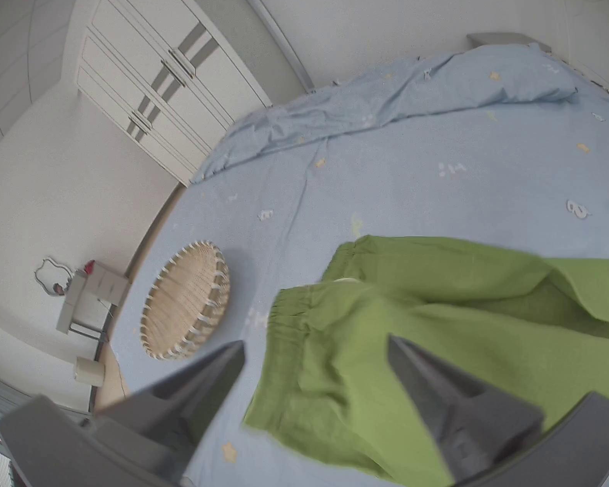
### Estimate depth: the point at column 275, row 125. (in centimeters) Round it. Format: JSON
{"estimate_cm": 66}

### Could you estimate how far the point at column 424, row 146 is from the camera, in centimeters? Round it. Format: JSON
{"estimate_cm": 34}

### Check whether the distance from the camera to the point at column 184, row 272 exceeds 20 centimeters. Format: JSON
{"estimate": true}

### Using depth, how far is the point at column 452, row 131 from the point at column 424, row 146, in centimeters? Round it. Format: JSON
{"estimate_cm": 8}

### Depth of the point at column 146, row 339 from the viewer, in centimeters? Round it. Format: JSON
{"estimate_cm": 35}

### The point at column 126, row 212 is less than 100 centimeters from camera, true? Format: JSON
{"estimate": false}

